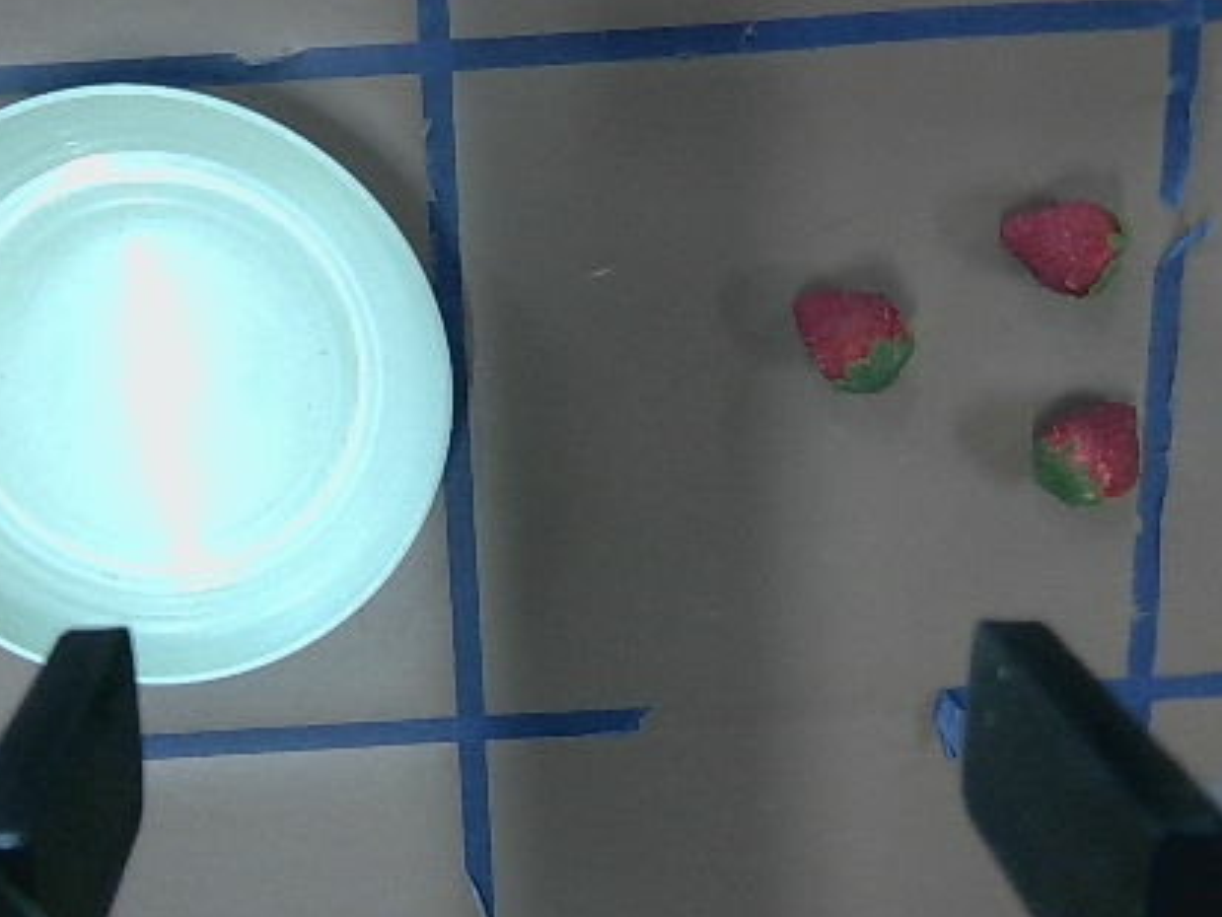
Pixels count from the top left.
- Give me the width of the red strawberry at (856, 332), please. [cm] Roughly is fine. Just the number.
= 3
